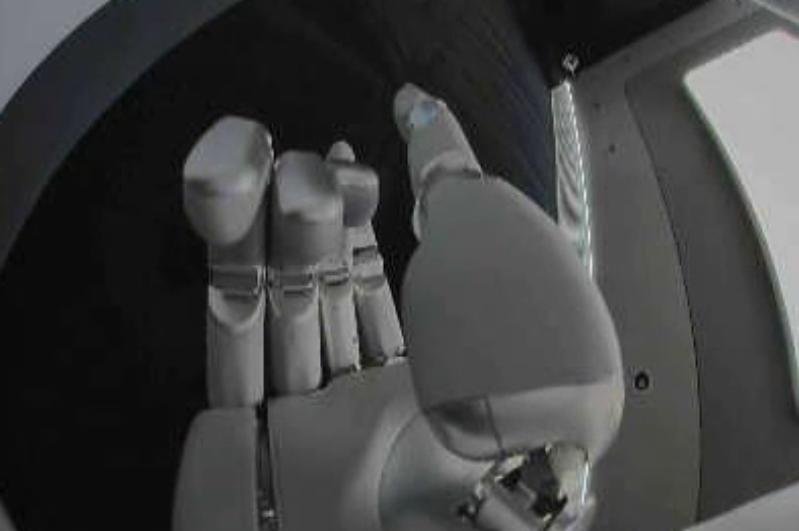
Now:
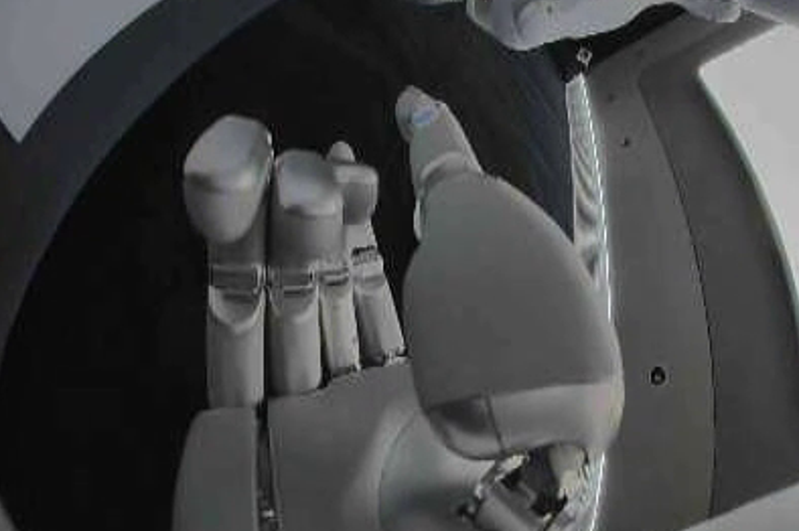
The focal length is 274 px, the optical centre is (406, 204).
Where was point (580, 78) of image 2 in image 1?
[566, 84]
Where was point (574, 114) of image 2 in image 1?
[560, 120]
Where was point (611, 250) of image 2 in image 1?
[595, 254]
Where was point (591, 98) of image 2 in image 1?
[576, 105]
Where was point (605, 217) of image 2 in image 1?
[589, 221]
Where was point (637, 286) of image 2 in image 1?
[621, 292]
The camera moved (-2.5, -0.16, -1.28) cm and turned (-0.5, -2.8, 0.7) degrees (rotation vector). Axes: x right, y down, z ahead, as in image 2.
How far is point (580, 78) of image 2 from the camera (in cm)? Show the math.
Same point in image 1: (566, 84)
Lens distortion: too large to triangulate
Depth by eye ≈ 237.4 cm
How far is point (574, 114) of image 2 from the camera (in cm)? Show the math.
Same point in image 1: (560, 120)
Lens distortion: too large to triangulate
Depth by eye ≈ 223.4 cm
